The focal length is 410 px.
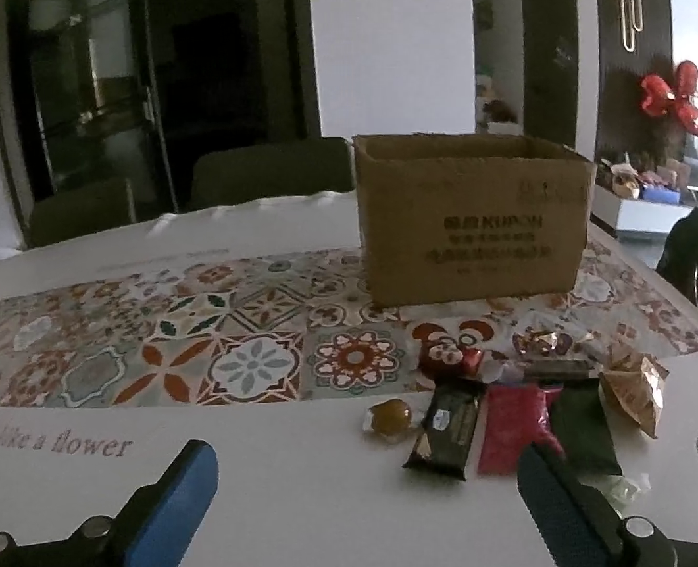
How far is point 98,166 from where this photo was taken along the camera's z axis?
1.560m

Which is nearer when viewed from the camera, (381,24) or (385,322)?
(385,322)

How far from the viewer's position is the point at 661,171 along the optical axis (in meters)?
2.000

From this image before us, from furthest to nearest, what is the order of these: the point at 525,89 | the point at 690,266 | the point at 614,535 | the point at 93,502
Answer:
the point at 525,89
the point at 690,266
the point at 93,502
the point at 614,535

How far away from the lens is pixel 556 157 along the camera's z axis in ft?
1.343

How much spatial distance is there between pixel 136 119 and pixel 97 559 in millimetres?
1844

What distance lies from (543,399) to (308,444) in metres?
0.164

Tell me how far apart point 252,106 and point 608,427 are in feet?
5.541

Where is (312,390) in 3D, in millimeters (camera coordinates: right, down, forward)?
(-29, 83, 306)

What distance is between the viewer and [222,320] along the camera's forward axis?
16.17 inches

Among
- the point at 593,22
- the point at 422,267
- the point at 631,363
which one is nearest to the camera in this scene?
the point at 631,363

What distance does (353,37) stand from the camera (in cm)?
128.7

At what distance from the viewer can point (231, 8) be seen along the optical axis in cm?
135.8

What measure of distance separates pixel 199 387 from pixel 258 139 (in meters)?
1.505

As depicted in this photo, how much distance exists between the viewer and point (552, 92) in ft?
8.684

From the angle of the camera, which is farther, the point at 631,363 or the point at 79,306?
the point at 79,306

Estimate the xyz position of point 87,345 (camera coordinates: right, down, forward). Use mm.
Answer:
(-303, 62, 394)

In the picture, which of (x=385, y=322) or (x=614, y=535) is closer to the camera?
(x=614, y=535)

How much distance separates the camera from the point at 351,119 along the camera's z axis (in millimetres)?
1434

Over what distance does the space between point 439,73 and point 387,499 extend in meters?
1.504

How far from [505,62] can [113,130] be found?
11.366ft

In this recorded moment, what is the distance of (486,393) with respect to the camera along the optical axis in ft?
0.904

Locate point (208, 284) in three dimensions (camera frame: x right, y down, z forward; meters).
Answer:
(-0.179, -0.002, 0.493)
